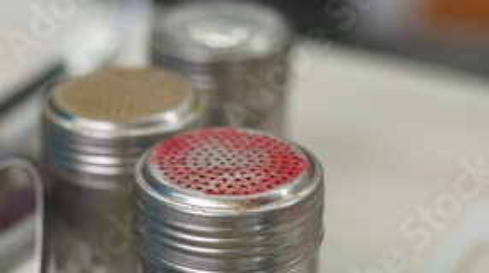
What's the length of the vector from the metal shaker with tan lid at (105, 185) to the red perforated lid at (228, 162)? I get 0.068 meters.
